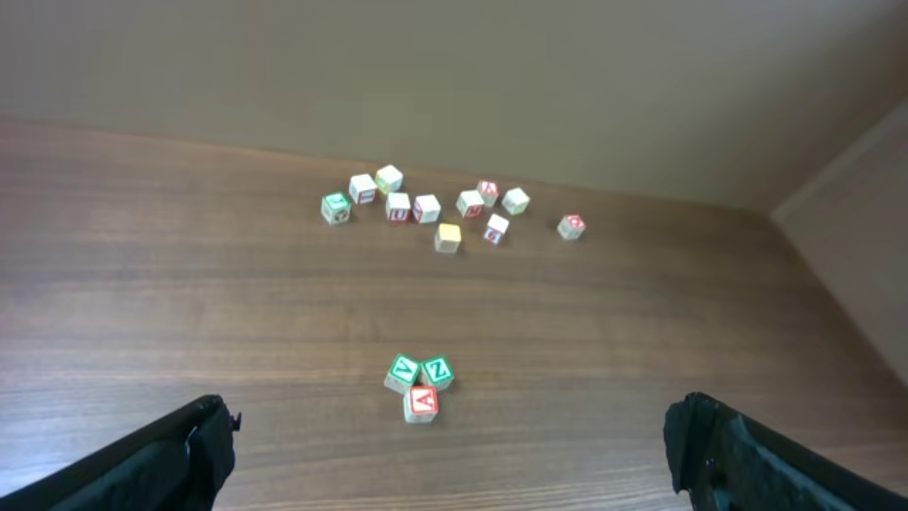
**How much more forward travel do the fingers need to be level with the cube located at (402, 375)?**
0.331 m

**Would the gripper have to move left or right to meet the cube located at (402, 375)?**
left

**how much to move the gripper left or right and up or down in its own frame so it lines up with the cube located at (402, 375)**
0.059 m left and 0.271 m down

